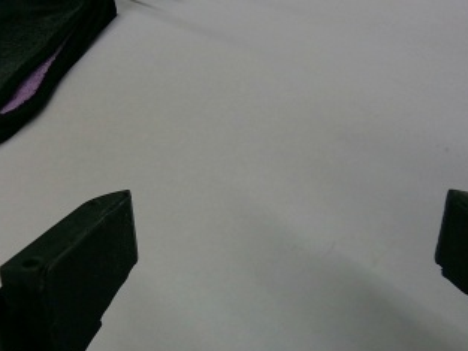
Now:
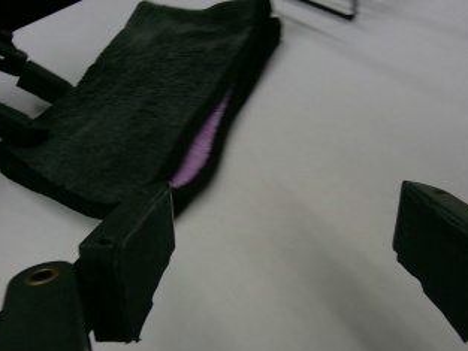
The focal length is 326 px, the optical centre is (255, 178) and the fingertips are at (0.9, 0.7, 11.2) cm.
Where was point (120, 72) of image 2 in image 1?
out of view
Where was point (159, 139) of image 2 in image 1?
out of view
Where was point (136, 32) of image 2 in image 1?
out of view
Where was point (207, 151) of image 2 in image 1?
[35, 89]
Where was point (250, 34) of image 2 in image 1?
[81, 7]
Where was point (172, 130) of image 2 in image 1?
[5, 76]
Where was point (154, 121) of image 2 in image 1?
out of view
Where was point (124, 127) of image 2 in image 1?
out of view
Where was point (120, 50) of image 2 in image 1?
out of view
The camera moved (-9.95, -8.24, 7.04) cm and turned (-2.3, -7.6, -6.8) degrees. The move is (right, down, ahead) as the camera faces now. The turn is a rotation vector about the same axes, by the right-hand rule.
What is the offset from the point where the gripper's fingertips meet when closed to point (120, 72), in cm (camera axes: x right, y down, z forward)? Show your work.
Same point in image 1: out of view, so can't triangulate
Depth ≈ 26.1 cm
Right of the camera = (x − centre x) × depth ÷ focal length = (120 − 255) × 26.1 ÷ 326 = -10.8 cm
Down from the camera = (y − centre y) × depth ÷ focal length = (72 − 178) × 26.1 ÷ 326 = -8.5 cm
From the fingertips = (right, down, depth) − fingertips = (-10.8, -8.5, 26.1) − (0.9, 0.7, 11.2) = (-11.7, -9.2, 14.9) cm
Would closing now pinch that exact spot? no
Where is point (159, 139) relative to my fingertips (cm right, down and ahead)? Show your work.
Same point in image 1: out of view, so can't triangulate
Depth ≈ 20.3 cm
Right of the camera = (x − centre x) × depth ÷ focal length = (159 − 255) × 20.3 ÷ 326 = -6.0 cm
Down from the camera = (y − centre y) × depth ÷ focal length = (139 − 178) × 20.3 ÷ 326 = -2.4 cm
From the fingertips = (right, down, depth) − fingertips = (-6.0, -2.4, 20.3) − (0.9, 0.7, 11.2) = (-6.9, -3.1, 9.1) cm
Would closing now pinch that exact spot? no
